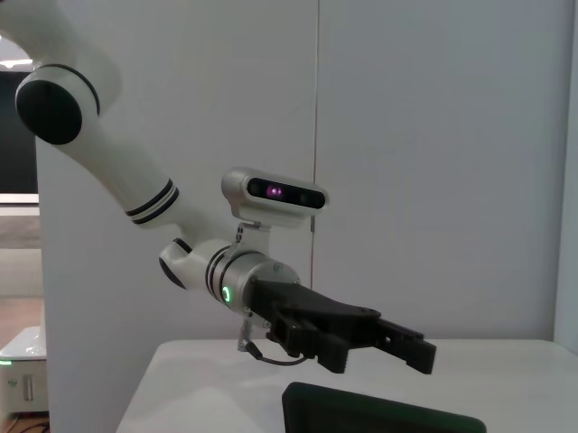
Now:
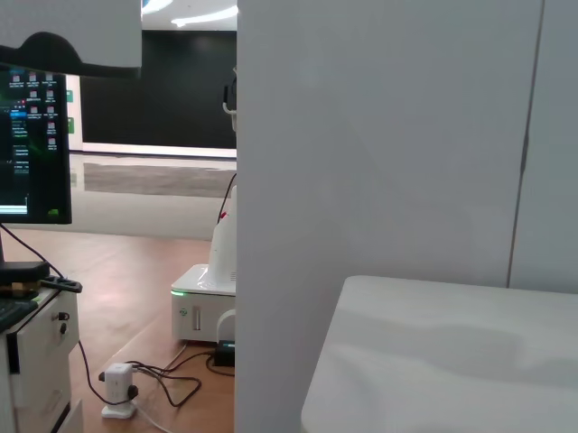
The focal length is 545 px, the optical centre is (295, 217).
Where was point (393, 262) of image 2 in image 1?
[205, 323]
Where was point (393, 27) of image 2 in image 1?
[188, 107]
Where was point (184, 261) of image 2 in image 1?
[16, 322]
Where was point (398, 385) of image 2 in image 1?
out of view
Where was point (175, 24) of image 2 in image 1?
[6, 66]
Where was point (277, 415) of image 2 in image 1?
out of view
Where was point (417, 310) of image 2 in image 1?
[221, 372]
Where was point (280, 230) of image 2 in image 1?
[90, 302]
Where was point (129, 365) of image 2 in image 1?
out of view
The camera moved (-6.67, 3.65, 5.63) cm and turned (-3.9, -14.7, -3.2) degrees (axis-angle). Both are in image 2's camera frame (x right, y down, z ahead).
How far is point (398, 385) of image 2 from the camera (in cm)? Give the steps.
Match in image 1: out of view, so can't triangulate
Depth by eye ≈ 46.2 cm
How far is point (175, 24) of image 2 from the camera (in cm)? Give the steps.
Match in image 1: (6, 66)
Lens distortion: small
Corrected for the turn = (6, 66) rotated by (3.9, 14.7, 3.2) degrees = (172, 30)
Disparity in y = 30 - 24 = 6 px, too small to triangulate
Depth by eye ≈ 570.1 cm
